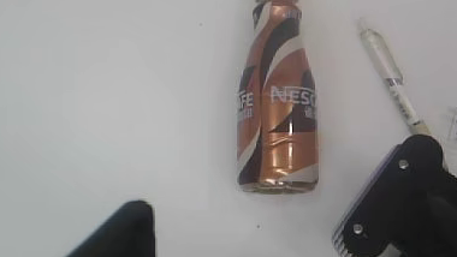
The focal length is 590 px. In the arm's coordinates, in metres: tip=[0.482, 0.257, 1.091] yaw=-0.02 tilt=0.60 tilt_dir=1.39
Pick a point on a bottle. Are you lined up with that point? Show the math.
Bottle: pixel (277, 105)
Going straight down, the gripper lands at: (229, 224)
Offset right in the picture ≈ 0.028 m
Offset up in the picture ≈ 0.081 m
Picture right, in the arm's axes = (cos(yaw), sin(yaw)) = (cos(-0.02), sin(-0.02)) = (1.000, -0.020)
Picture up, in the arm's axes = (-sin(yaw), cos(yaw)) = (0.020, 1.000)
Move = offset right * picture right + offset up * picture up = 0.028 * (1.000, -0.020) + 0.081 * (0.020, 1.000) = (0.030, 0.080) m
New position = tip + move = (0.482, 0.257) + (0.030, 0.080) = (0.512, 0.337) m
Distance to move = sqrt(0.030^2 + 0.080^2) = 0.085 m
Lined up (within 0.02 m)? 0.085 >= 0.02, so no
